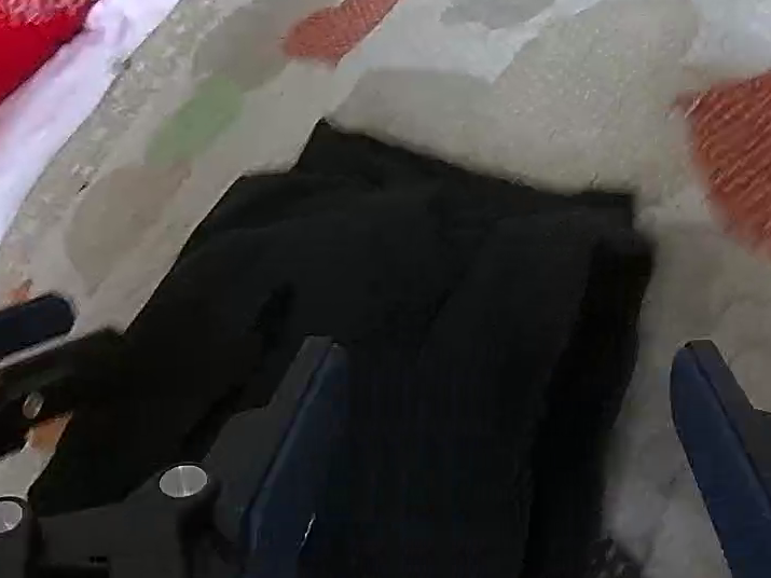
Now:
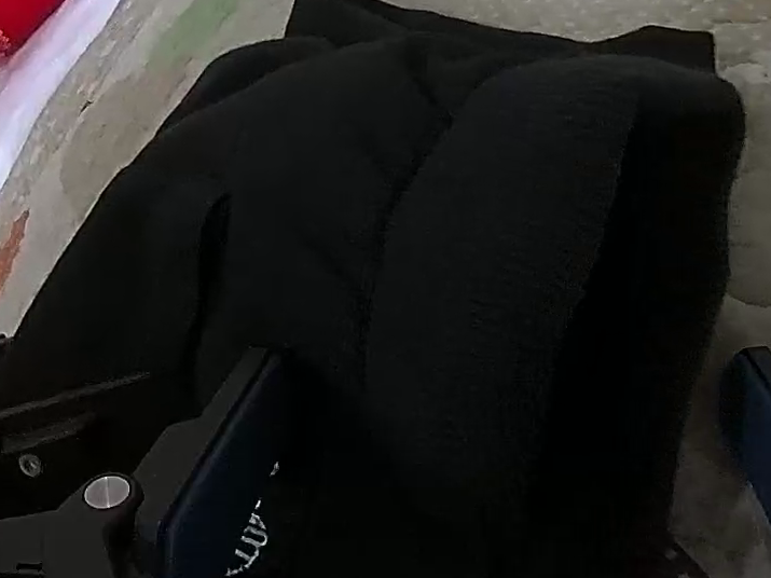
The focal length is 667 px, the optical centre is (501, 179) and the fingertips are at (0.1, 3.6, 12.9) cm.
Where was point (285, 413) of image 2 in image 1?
[342, 411]
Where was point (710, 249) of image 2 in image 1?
[625, 338]
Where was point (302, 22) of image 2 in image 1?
[316, 156]
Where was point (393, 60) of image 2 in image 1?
[416, 211]
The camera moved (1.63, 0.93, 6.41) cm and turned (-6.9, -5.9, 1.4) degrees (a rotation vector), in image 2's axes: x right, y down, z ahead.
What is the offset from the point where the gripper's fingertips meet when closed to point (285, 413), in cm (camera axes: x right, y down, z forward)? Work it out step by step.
Same point in image 1: (342, 411)
Lens distortion: large, but it has little effect on this depth
Without the rotation = (342, 411) rotated by (6.9, 5.9, -1.4) degrees = (422, 324)
Disparity in x = 422 - 285 = 137 px
Pixels from centre = 422 - 501 = -79 px
Depth = (focal length * move right - pixels from centre * move ahead) / disparity = (667 * 1.63 - (-79) * 6.41) / 137 = (1087.21 - (-506.39)) / 137 = 1593.6 / 137 = 11.6 cm
Right of the camera ≈ -4.1 cm
Down from the camera ≈ 4.5 cm
Offset = (right, down, depth) - fingertips = (-4.1, 4.5, 11.6) - (0.1, 3.6, 12.9) = (-4.2, 0.9, -1.3) cm
Between the fingers? maybe
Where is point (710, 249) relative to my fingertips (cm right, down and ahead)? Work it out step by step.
Same point in image 1: (625, 338)
Lens distortion: too large to triangulate
Estimated depth ≈ 11.6 cm
Right of the camera ≈ 3.8 cm
Down from the camera ≈ 1.3 cm
Offset = (right, down, depth) - fingertips = (3.8, 1.3, 11.6) - (0.1, 3.6, 12.9) = (3.7, -2.3, -1.3) cm
Between the fingers? no
